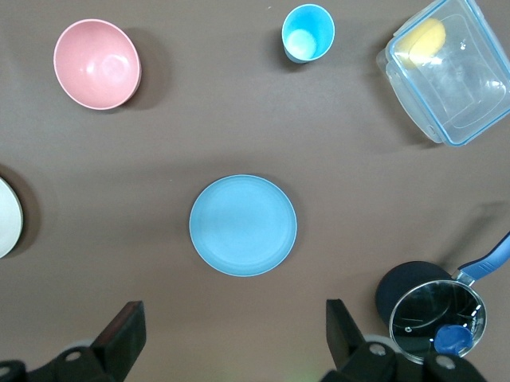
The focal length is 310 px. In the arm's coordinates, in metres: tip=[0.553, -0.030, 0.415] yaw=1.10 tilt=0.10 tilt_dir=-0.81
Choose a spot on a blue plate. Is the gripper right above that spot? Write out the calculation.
Blue plate: pixel (243, 225)
Spot straight below the gripper: (256, 177)
Gap right in the image ≈ -0.027 m
Gap up in the image ≈ -0.095 m
Image right, in the arm's axes = (cos(yaw), sin(yaw)) = (cos(1.10), sin(1.10)) = (0.454, 0.891)
Image up, in the arm's axes = (-sin(yaw), cos(yaw)) = (-0.891, 0.454)
Move = gap right · image right + gap up · image up = -0.027 · (0.454, 0.891) + (-0.095) · (-0.891, 0.454) = (0.072, -0.067) m
New position = tip + move = (0.553, -0.030) + (0.072, -0.067) = (0.625, -0.097) m
Length of the move = √(0.072² + (-0.067)²) = 0.098 m
Lined up (within 0.02 m)? 0.098 ≥ 0.02, so no
